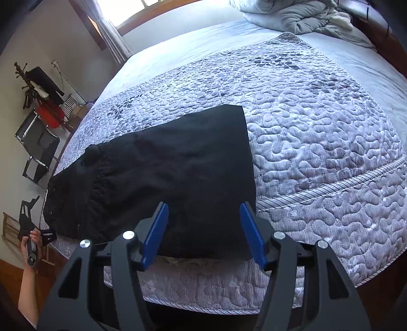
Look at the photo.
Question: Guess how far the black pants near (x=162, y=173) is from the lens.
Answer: approx. 8.2 in

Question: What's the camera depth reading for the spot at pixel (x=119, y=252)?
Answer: approx. 2.4 in

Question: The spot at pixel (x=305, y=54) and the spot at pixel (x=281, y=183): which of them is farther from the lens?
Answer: the spot at pixel (x=305, y=54)

